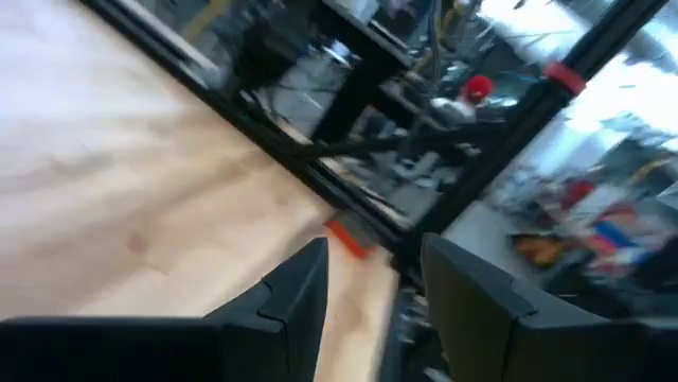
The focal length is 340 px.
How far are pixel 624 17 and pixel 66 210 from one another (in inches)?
22.08

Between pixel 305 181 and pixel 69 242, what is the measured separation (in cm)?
32.5

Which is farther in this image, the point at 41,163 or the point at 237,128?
the point at 237,128

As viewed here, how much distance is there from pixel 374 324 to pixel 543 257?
14.491 feet

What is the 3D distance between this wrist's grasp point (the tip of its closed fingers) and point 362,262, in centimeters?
34.5

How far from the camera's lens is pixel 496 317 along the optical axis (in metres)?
0.064

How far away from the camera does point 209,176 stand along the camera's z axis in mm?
389

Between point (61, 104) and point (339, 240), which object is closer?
point (61, 104)

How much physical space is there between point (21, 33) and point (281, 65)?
0.297m

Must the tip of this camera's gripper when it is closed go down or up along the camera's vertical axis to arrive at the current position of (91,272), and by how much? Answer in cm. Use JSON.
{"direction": "down", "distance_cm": 3.2}

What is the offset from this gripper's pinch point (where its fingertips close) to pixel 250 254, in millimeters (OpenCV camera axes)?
(-98, 39, 221)

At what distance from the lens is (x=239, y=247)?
328 millimetres

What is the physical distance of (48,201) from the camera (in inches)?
9.60

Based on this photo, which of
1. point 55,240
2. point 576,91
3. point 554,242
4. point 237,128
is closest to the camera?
point 55,240

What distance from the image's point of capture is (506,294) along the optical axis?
0.068m

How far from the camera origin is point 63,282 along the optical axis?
208 millimetres

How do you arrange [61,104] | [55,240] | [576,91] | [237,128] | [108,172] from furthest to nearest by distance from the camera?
[237,128]
[576,91]
[61,104]
[108,172]
[55,240]

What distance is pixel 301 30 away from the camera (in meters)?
0.491

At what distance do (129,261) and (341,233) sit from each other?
10.28 inches

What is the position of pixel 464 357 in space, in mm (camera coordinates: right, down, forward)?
(28, 37, 78)

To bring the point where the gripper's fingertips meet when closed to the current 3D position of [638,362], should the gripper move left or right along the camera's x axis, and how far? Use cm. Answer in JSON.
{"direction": "right", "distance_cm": 2.3}

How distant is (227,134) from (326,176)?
6.61 inches

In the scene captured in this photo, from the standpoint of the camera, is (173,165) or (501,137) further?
(501,137)

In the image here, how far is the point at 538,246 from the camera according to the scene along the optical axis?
13.583ft

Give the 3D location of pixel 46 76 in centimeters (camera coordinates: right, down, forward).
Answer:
(-30.6, -12.1, 35.1)

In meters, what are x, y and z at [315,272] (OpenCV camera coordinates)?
(-0.006, 0.018, 0.081)

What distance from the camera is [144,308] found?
0.743ft
